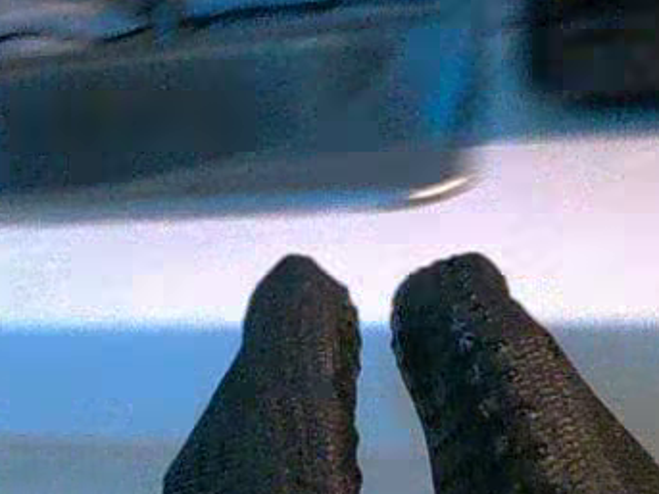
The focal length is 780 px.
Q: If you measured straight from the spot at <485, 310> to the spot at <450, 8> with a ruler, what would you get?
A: Best guess: 47 centimetres.
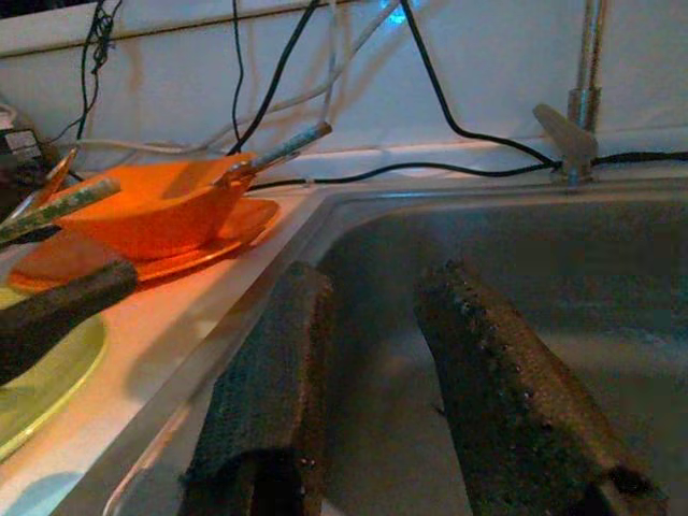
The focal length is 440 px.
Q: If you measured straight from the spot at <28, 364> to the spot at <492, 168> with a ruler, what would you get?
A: Best guess: 42 centimetres.
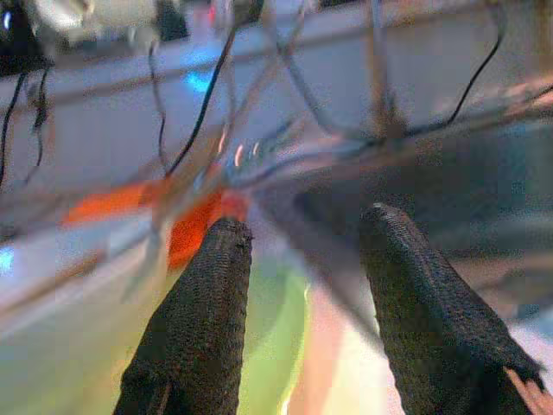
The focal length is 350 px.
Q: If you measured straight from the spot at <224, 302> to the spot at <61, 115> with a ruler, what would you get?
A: Best guess: 54 centimetres.
